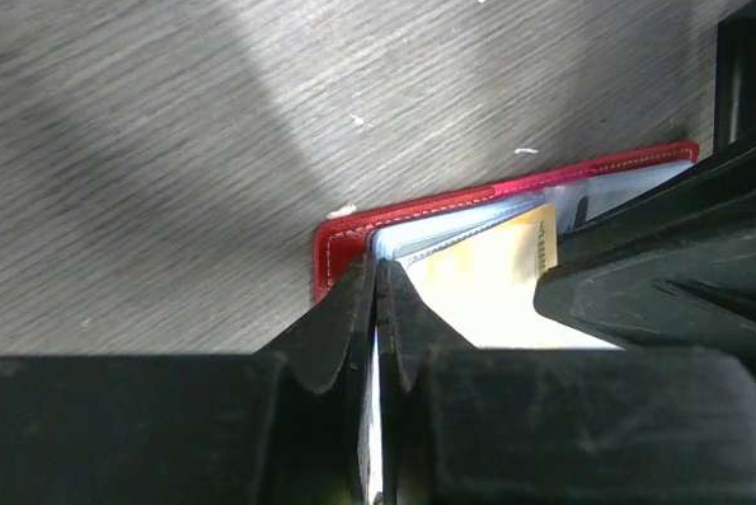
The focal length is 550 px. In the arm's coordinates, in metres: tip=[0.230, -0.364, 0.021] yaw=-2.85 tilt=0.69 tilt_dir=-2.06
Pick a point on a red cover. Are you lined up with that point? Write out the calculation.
Red cover: at (343, 234)
Spot straight below the gripper: (360, 259)
Error right in the picture ≈ -0.005 m
Error up in the picture ≈ 0.010 m
Picture right, in the arm's axes = (cos(yaw), sin(yaw)) = (cos(-2.85), sin(-2.85)) = (-0.958, -0.287)
Picture up, in the arm's axes = (-sin(yaw), cos(yaw)) = (0.287, -0.958)
Move = error right × picture right + error up × picture up = -0.005 × (-0.958, -0.287) + 0.010 × (0.287, -0.958) = (0.008, -0.008) m
Target = tip + move = (0.230, -0.364) + (0.008, -0.008) = (0.238, -0.372) m
Length of the move = √(0.008² + (-0.008)²) = 0.011 m
Lined up (within 0.02 m)? 0.011 < 0.02, so yes
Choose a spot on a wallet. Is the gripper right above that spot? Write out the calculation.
Wallet: at (403, 230)
Spot straight below the gripper: (360, 259)
Error right in the picture ≈ 0.012 m
Error up in the picture ≈ 0.008 m
Picture right, in the arm's axes = (cos(yaw), sin(yaw)) = (cos(-2.85), sin(-2.85)) = (-0.958, -0.287)
Picture up, in the arm's axes = (-sin(yaw), cos(yaw)) = (0.287, -0.958)
Move = error right × picture right + error up × picture up = 0.012 × (-0.958, -0.287) + 0.008 × (0.287, -0.958) = (-0.009, -0.011) m
Target = tip + move = (0.230, -0.364) + (-0.009, -0.011) = (0.221, -0.375) m
Length of the move = √((-0.009)² + (-0.011)²) = 0.014 m
Lined up (within 0.02 m)? 0.014 < 0.02, so yes
